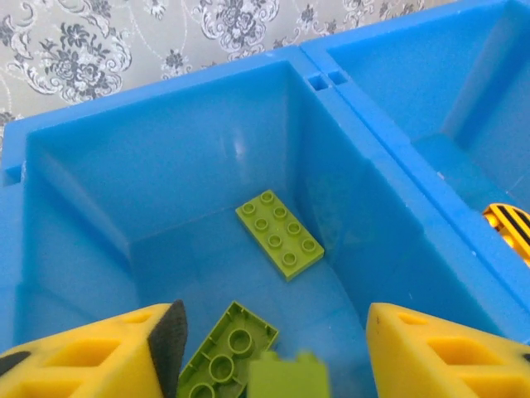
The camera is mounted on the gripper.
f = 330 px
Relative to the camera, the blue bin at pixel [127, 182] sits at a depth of 0.191 m.
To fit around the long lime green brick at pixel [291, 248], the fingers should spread 0.031 m.
